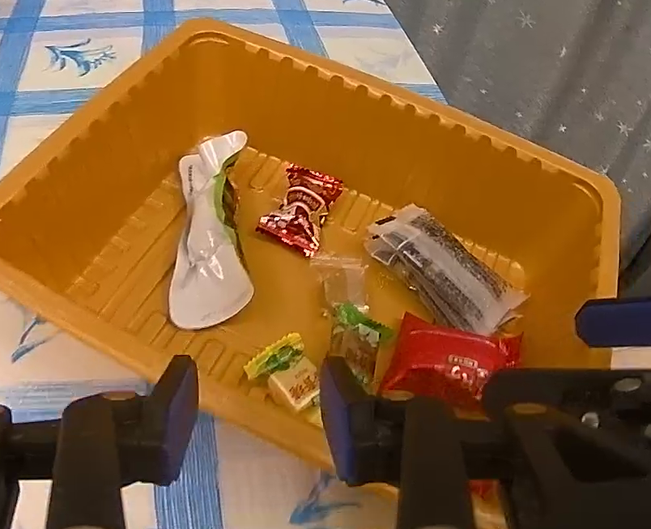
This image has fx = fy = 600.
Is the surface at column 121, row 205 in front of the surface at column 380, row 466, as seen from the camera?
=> No.
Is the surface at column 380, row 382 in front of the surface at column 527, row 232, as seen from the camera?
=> Yes.
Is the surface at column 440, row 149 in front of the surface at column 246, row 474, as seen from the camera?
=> No.
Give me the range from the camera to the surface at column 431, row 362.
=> ~268 millimeters.
